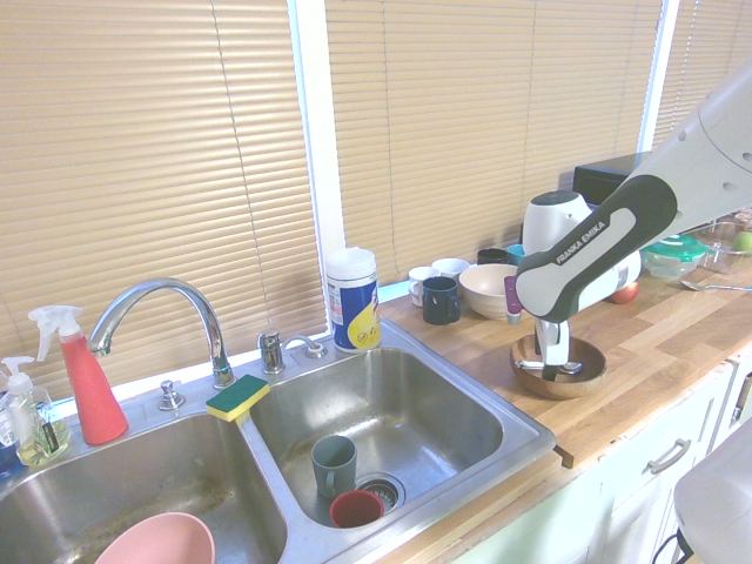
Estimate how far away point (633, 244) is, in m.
0.478
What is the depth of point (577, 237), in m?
0.528
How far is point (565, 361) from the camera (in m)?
0.721
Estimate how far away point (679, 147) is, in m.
0.438
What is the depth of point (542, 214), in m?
0.666
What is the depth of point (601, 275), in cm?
53.0
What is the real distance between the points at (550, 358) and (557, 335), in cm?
5.0
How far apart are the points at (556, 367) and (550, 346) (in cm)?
9.5
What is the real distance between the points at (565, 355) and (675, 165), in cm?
35.8
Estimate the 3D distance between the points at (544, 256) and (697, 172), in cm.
19.0
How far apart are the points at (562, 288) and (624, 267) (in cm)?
10.8
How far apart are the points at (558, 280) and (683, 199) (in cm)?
16.5
